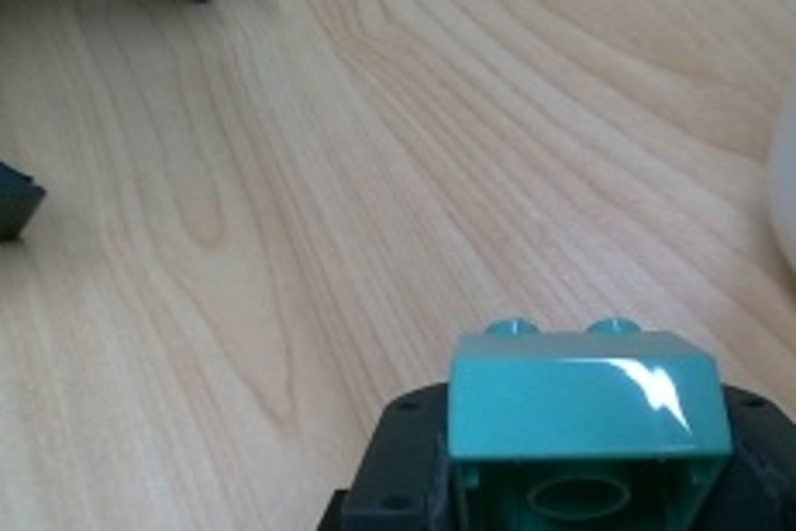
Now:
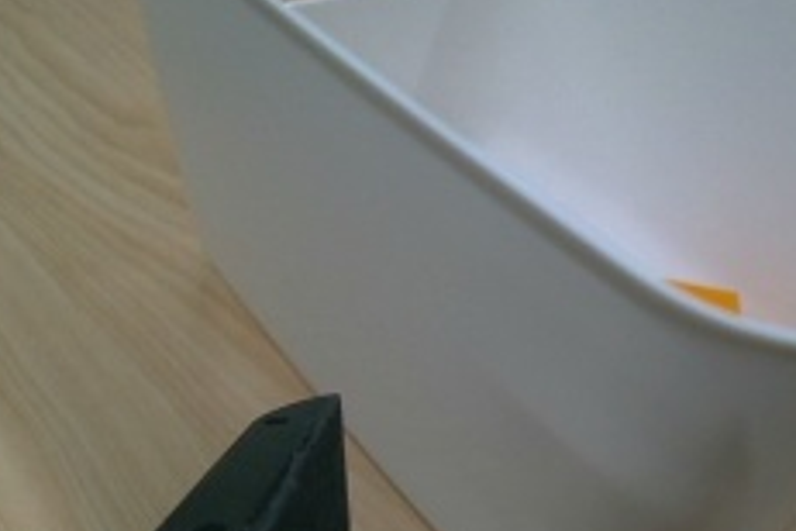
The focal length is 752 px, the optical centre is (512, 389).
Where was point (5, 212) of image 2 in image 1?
[392, 115]
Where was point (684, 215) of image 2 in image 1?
out of view
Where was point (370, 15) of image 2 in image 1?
out of view
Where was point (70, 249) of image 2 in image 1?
[499, 196]
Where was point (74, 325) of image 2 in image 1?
hidden
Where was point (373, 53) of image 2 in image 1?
out of view
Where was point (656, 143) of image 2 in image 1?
out of view
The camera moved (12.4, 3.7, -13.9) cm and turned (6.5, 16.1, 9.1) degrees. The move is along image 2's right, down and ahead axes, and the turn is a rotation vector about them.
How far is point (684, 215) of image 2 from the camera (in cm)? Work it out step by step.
Match in image 1: out of view, so can't triangulate
Depth by eye ≈ 31.9 cm
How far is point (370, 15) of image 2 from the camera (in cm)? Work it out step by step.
Match in image 1: out of view, so can't triangulate
Depth by eye ≈ 30.4 cm
